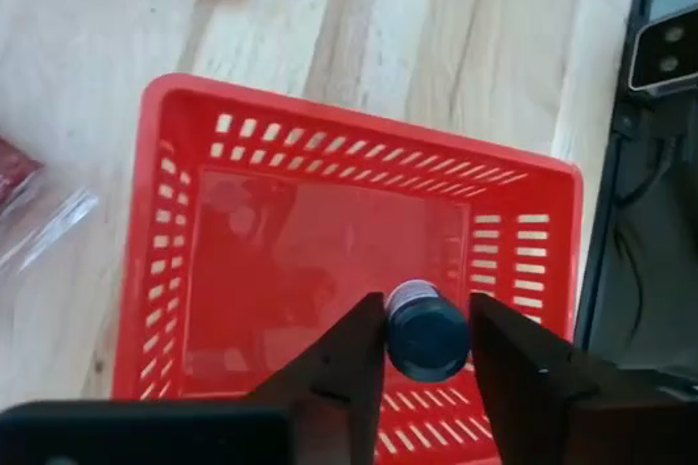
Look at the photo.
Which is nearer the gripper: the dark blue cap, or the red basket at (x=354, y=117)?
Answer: dark blue cap
